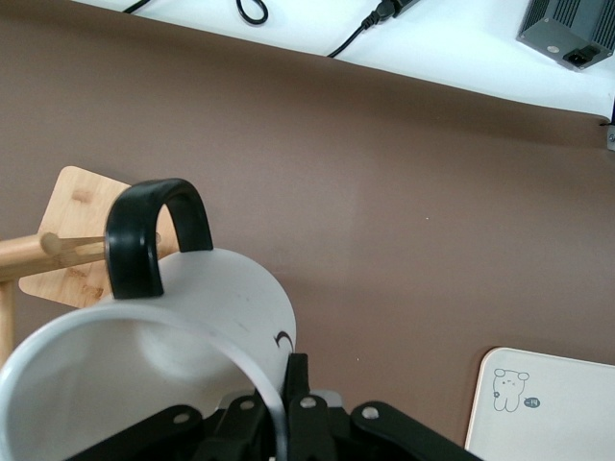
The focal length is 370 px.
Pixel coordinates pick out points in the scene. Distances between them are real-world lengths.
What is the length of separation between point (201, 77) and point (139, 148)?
120 mm

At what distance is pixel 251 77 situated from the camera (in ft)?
1.599

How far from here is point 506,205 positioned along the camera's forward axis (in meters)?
0.551

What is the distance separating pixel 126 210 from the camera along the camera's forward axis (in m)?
0.117

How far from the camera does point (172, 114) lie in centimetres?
47.1

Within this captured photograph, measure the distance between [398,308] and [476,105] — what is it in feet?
1.043

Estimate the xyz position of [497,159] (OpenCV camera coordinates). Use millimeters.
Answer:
(277, -111, 548)

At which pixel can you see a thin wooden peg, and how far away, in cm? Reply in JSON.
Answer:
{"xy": [75, 245], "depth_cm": 30.1}

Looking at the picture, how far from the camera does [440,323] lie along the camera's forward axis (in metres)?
0.535

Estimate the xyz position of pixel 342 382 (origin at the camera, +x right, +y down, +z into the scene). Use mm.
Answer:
(44, 204, 510)

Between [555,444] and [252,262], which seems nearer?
[252,262]

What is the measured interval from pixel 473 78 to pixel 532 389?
0.478 m

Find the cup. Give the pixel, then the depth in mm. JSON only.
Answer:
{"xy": [192, 327], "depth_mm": 108}

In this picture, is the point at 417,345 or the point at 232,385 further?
the point at 417,345

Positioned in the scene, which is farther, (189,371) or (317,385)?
(317,385)

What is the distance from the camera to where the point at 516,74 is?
1.839 ft

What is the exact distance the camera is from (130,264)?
114mm

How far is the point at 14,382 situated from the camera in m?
0.115

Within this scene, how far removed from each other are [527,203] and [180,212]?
553 millimetres
